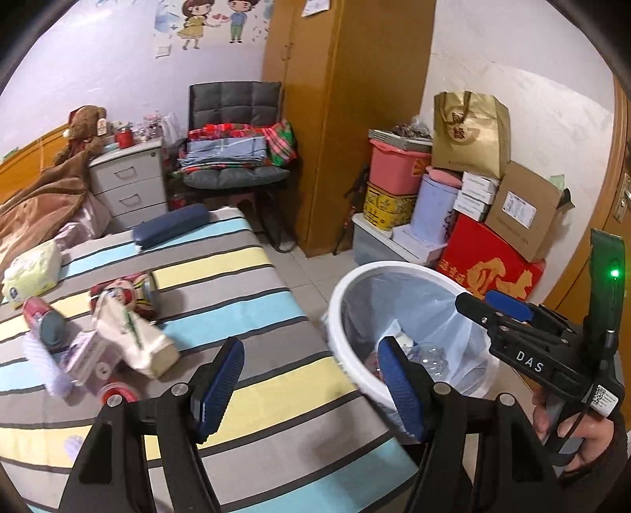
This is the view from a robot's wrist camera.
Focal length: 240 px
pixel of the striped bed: (245,284)
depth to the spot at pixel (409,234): 92.5 cm
